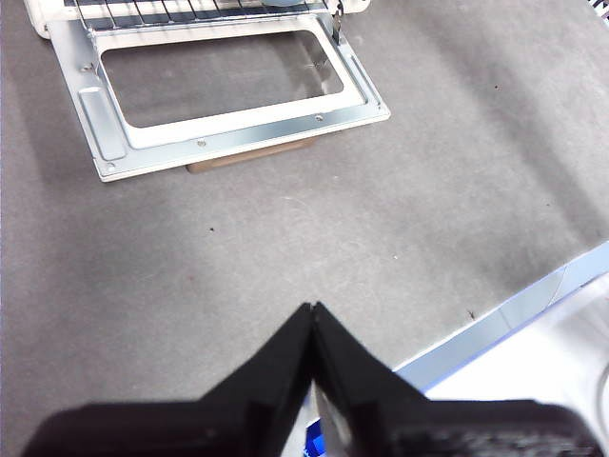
the spot at pixel column 397, row 186 camera distance: 19 inches
the spot at pixel column 237, row 329 range from camera: 14 inches
the spot at pixel column 94, row 263 z-depth: 14 inches
the spot at pixel column 524, row 234 depth estimate: 20 inches
further back: the spot at pixel column 49, row 433 or the spot at pixel column 421, row 61: the spot at pixel column 421, row 61
the spot at pixel column 413, row 110 camera distance: 21 inches
